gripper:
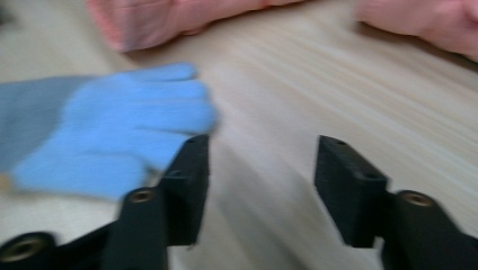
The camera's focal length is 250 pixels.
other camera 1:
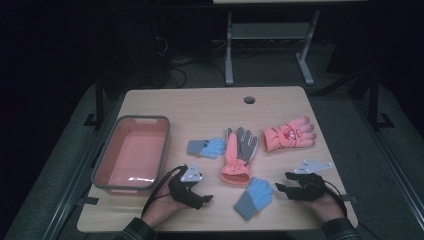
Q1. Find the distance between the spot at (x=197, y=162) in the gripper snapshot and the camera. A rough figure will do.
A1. 0.08 m.

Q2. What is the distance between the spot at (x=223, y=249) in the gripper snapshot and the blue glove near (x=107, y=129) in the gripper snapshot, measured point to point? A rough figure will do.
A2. 0.09 m.

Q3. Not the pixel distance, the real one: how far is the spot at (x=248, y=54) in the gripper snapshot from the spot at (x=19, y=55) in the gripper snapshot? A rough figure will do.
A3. 0.16 m.

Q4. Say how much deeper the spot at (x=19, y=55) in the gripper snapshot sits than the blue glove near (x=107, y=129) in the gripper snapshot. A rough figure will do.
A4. 0.04 m.

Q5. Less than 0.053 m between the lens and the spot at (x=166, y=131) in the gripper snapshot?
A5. No.

